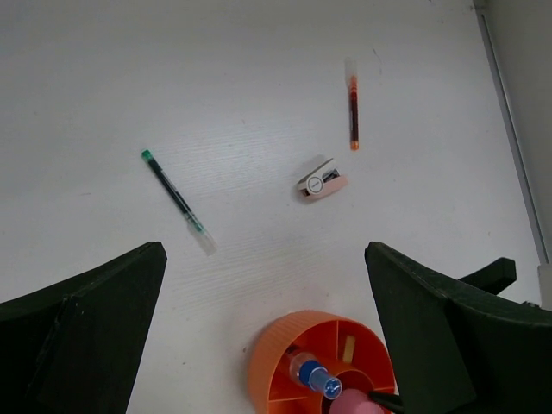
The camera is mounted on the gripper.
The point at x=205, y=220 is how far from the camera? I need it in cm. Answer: 40.7 cm
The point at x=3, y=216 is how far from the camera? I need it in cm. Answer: 33.5 cm
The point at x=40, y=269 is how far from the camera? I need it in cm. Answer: 34.1 cm
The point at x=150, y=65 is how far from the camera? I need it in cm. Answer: 40.5 cm
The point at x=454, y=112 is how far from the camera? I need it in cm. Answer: 58.3 cm
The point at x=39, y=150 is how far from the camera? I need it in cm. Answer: 35.3 cm
